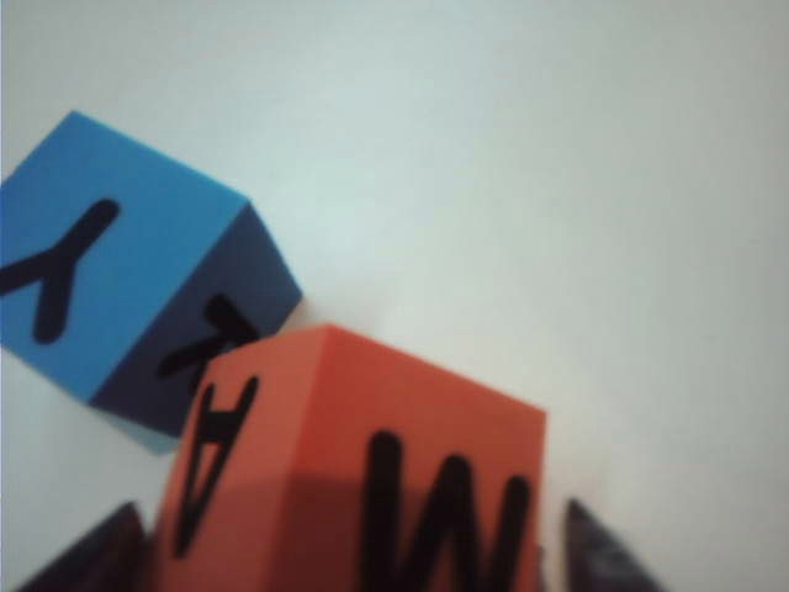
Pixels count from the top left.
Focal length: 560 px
What distance along the pointing axis separates the jaws from the blue block @ (141, 270)? A rough figure will do.
3 cm
how much do we translate the arm in the plane perpendicular to the gripper's axis to target the blue block @ (141, 270)
A rough figure will do.
left by 4 cm and up by 3 cm
